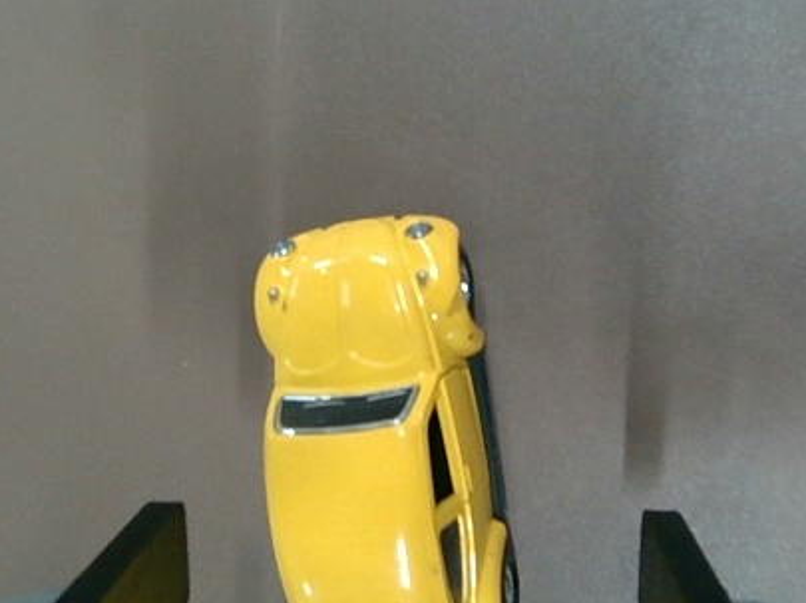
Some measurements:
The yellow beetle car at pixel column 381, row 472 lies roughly 2.6 centimetres from the fingertips.
